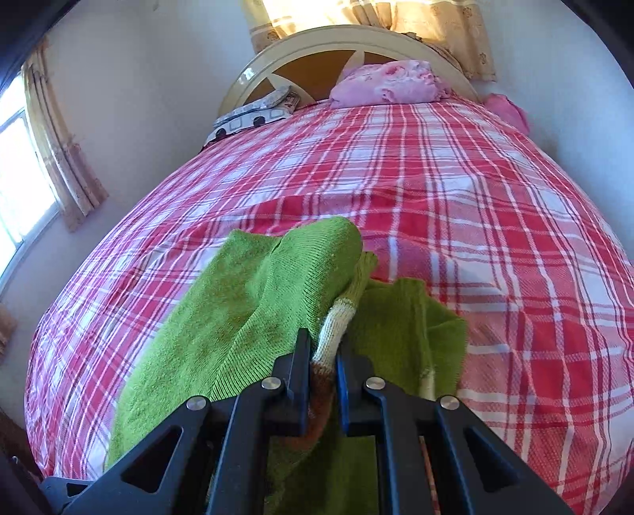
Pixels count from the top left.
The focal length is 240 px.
The distance between the lens and point (446,193) is 273 mm.
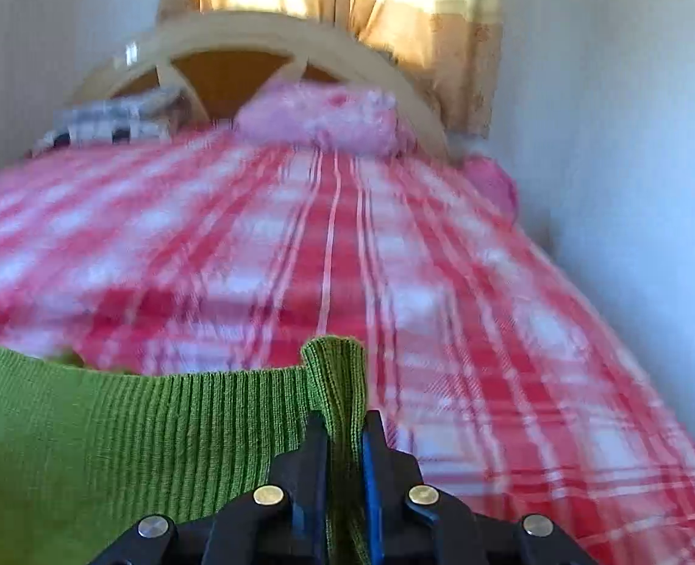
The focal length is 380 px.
The distance between the lens and point (616,227) is 1272 mm.
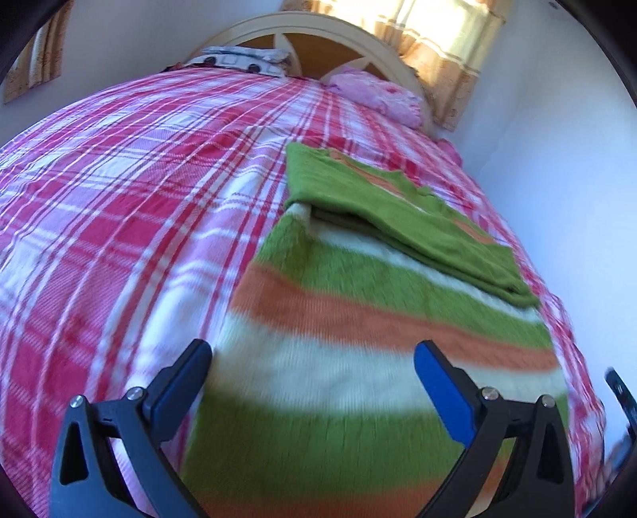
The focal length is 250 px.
The distance between the lens and point (294,456) is 83 mm.
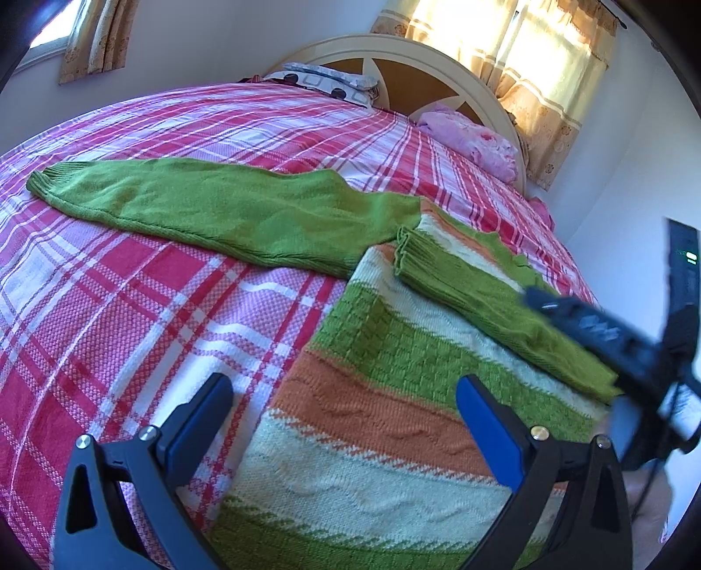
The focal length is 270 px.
The distance between the lens and point (505,365) is 153 mm.
